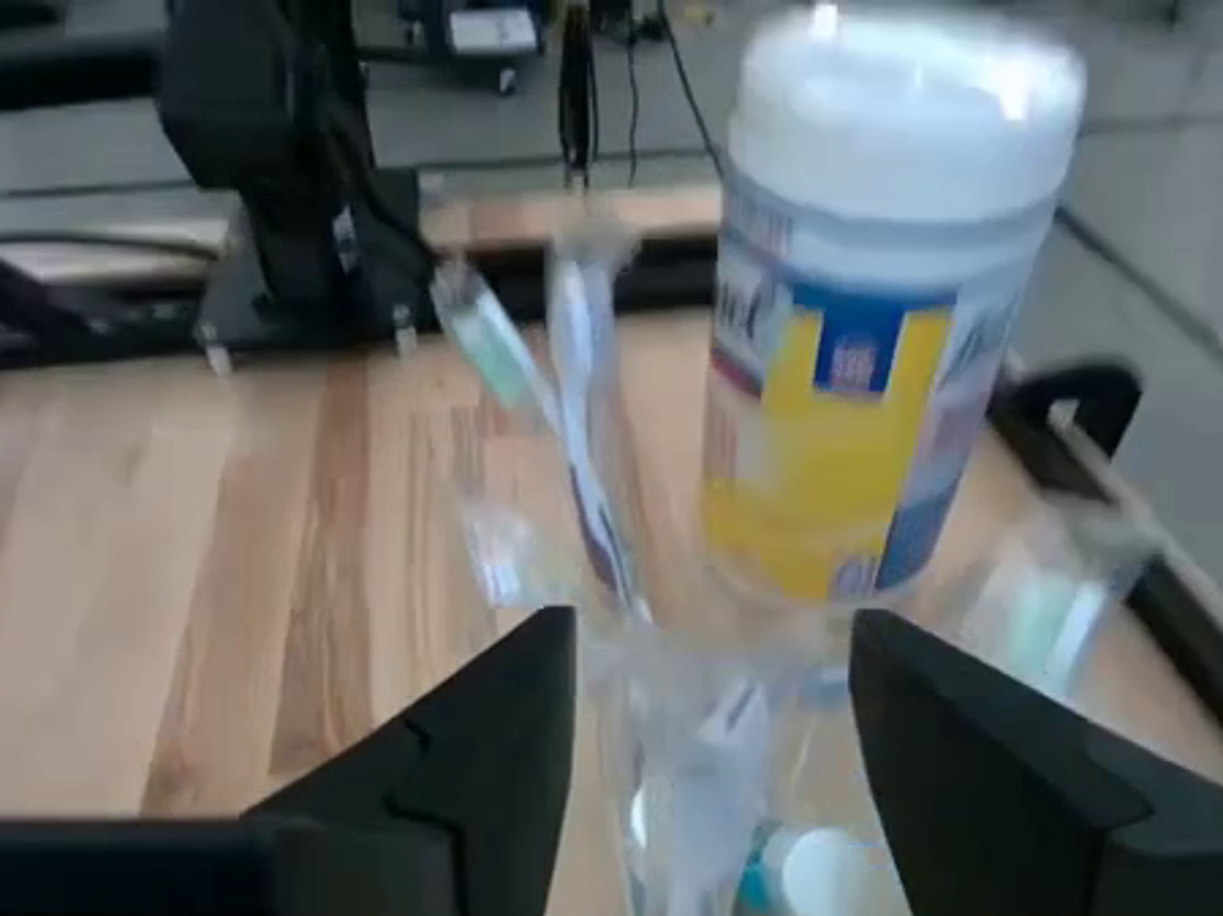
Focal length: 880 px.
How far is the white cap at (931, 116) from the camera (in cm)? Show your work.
Actual size ≈ 9.6 cm
Edge pixels: (740, 102), (1073, 127)
Size in the image = √((1073 − 740)² + (127 − 102)²) = 334 px
Depth = focal length × actual size ÷ size in the image = 880 × 9.6 ÷ 334 = 25.3 cm
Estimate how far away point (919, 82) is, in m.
0.25
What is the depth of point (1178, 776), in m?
0.06
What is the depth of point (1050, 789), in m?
0.06
